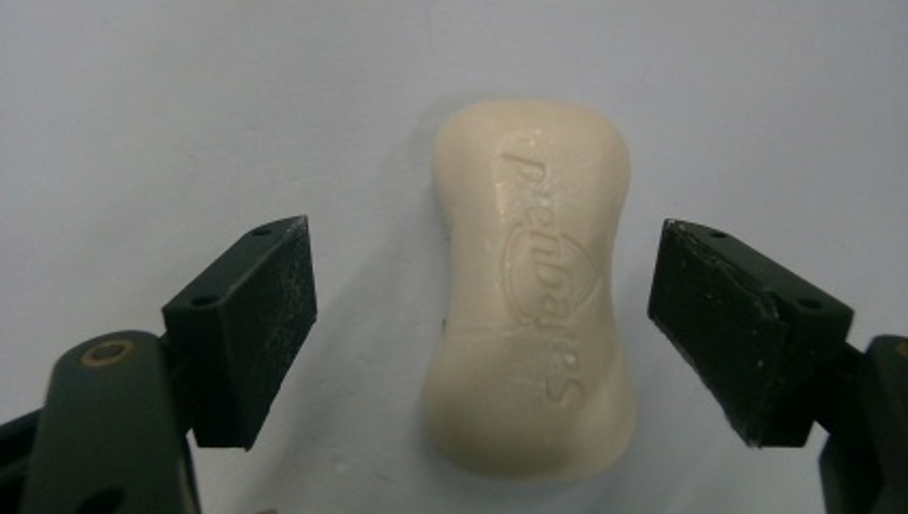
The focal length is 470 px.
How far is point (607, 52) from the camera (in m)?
0.15
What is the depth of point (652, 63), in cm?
15.0
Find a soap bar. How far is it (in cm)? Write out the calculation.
Pixel: (527, 395)
Edge pixels: (528, 101), (528, 478)
Span in the image = 478 - 101 = 377 px
True span ≈ 8.9 cm
Depth = focal length * true span / span in the image = 470 * 8.9 / 377 = 11.1 cm
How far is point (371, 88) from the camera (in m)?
0.14
